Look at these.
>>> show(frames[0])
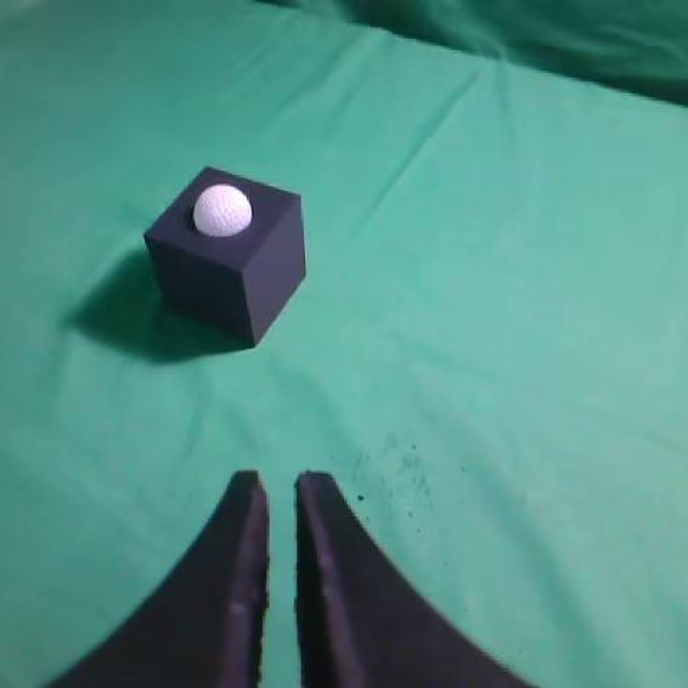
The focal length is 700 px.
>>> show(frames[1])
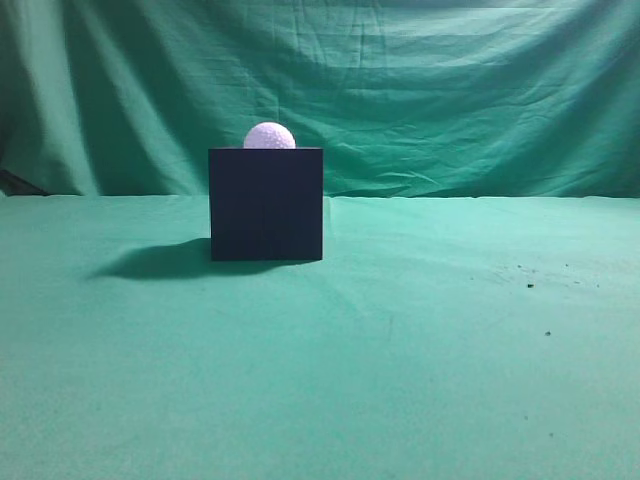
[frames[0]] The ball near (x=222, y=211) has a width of 0.038 meters.
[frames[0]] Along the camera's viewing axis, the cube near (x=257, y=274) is 0.467 meters out.
